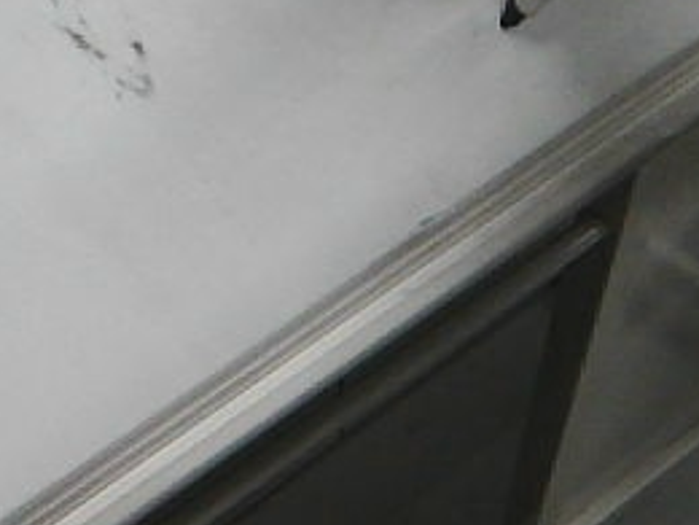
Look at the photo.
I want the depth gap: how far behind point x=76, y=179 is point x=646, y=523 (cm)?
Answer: 97.1 centimetres
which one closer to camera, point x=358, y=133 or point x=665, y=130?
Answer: point x=358, y=133
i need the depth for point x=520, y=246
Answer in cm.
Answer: 35.1 centimetres
